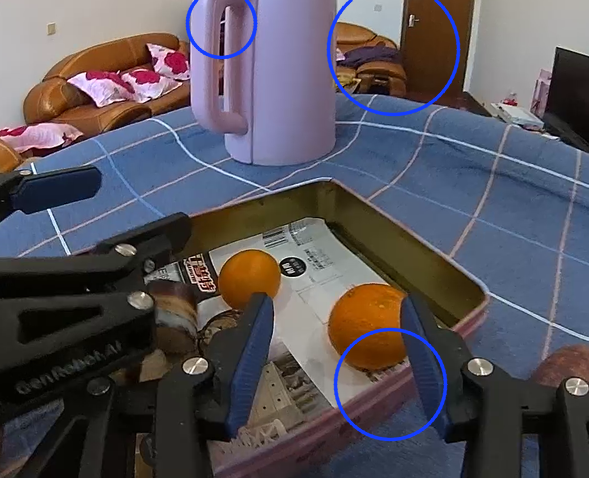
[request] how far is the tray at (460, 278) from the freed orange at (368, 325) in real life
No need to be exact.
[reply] 54 mm
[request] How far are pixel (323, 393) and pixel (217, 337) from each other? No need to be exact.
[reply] 88 mm
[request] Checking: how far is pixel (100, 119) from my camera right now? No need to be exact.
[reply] 1608 mm
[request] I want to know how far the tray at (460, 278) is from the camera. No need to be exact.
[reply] 159 mm
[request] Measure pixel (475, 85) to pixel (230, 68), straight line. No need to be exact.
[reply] 4018 mm
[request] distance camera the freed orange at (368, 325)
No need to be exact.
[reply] 152 mm
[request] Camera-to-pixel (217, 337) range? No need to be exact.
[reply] 93 mm
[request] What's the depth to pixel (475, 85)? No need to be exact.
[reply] 3288 mm
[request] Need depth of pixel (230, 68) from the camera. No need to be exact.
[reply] 309 mm
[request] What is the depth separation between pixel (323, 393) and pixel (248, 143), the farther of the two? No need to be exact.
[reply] 199 mm
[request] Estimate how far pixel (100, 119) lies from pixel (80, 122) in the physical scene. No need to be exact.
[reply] 137 mm
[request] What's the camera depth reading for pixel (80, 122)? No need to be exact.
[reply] 1579 mm
